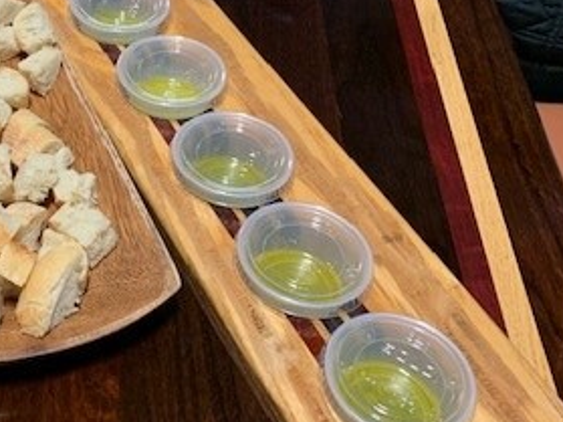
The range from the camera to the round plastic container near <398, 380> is 661 mm.
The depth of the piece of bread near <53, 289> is 656 mm.
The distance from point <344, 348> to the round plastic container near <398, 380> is 30 mm.
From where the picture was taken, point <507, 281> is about 702 mm away.
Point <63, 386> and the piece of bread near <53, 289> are 47 mm apart.
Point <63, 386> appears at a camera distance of 655 mm.
